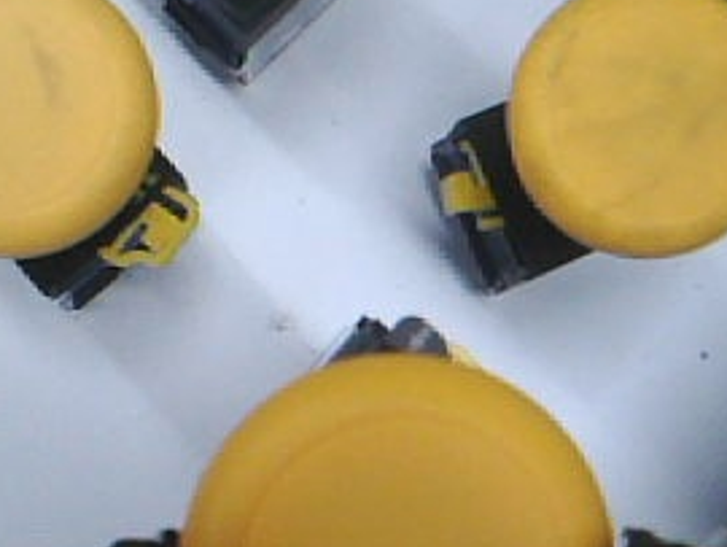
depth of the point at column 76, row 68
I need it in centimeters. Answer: About 17.1 centimeters
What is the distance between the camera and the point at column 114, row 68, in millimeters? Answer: About 172 millimeters
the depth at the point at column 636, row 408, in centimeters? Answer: About 25.0 centimeters
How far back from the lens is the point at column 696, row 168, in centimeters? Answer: About 17.7 centimeters
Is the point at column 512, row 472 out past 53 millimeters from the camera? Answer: Yes
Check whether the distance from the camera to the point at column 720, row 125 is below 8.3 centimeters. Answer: No
